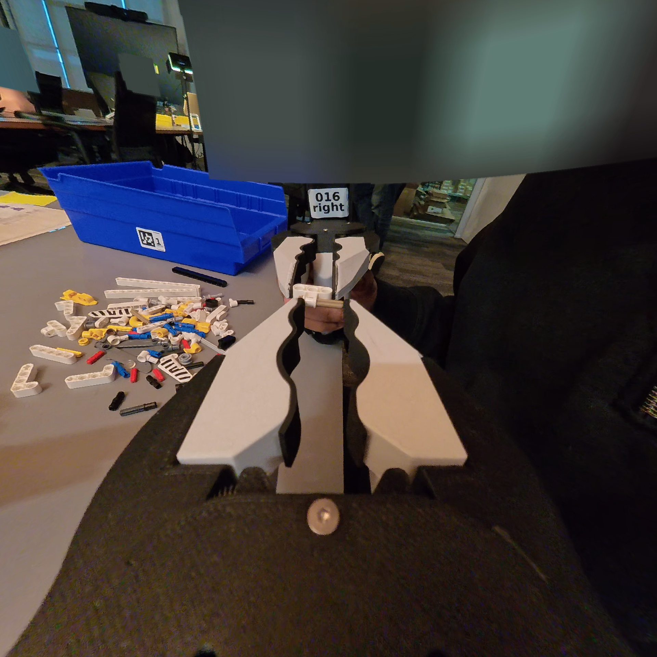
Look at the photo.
Please tell me whether the blue bin at pixel <160, 209> or the tan axle at pixel <329, 303> is farther from the camera. Answer in JSON.
Answer:
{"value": "blue bin"}
How much further from the lens than the beam at pixel <312, 291> is the point at <429, 352>? I need it in meters. Answer in JSON.
Answer:
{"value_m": 0.173}
Along the viewing direction, how far away is the point at <94, 276>? I need it in meters. Answer in JSON.
Answer:
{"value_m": 0.368}
I want to know how far the point at <94, 276> is from the point at <487, 249>. I need it in meters. Answer in JSON.
Answer:
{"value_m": 0.474}
The point at <216, 622> — depth? I need it in meters. Answer in JSON.
Answer:
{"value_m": 0.039}
Which object, the point at <17, 526> or the point at <12, 306>, has more distance to the camera? Answer in JSON.
Answer:
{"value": "point at <12, 306>"}
I want to know how far the point at <487, 249> is from the camera. I need it in meters. Answer in JSON.
Answer:
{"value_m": 0.258}
What's the range from the camera to the point at <229, 319>? I need it in meters. Answer in JSON.
Answer:
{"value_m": 0.333}
